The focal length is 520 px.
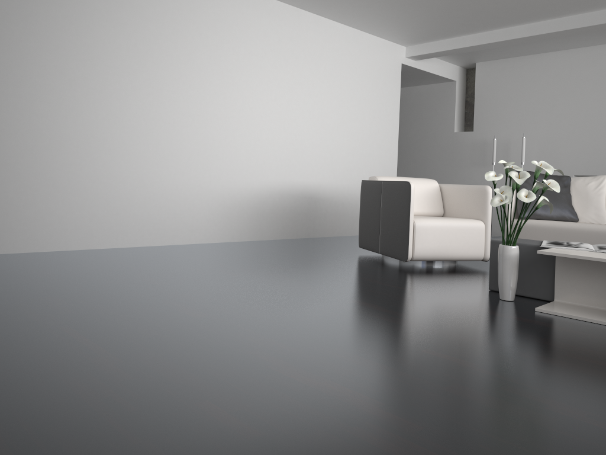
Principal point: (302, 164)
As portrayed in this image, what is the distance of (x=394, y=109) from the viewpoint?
6858 mm

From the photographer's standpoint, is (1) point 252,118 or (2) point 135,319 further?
(1) point 252,118

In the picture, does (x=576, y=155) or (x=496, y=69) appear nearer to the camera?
(x=576, y=155)

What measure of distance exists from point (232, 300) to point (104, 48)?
8.44ft

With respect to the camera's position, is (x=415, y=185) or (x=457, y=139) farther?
(x=457, y=139)

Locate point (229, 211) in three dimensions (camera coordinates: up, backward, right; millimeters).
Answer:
(-449, -5060, -710)

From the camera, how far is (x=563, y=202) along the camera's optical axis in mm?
4667

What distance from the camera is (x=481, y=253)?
13.6ft

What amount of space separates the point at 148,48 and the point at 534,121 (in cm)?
515

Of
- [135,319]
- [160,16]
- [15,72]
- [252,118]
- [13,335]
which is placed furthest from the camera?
[252,118]

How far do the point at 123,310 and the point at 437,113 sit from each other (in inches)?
261

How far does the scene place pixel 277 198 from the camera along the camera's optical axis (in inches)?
216

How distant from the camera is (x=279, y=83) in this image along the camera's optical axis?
5.48 meters

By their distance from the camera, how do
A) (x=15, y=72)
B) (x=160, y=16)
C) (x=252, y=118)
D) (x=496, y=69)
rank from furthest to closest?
(x=496, y=69), (x=252, y=118), (x=160, y=16), (x=15, y=72)

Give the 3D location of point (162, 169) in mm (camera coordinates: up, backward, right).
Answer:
(-37, -4564, -1231)

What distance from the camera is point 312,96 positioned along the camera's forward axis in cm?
582

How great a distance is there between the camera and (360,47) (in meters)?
6.37

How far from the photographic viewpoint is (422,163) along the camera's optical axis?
827 centimetres

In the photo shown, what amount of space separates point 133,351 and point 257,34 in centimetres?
400

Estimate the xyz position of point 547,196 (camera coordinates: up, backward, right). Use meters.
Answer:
(-0.28, -4.71, 2.21)

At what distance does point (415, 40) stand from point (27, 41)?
455cm

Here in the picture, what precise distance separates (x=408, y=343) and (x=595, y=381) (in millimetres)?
642

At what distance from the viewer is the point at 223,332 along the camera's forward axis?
2.08 m
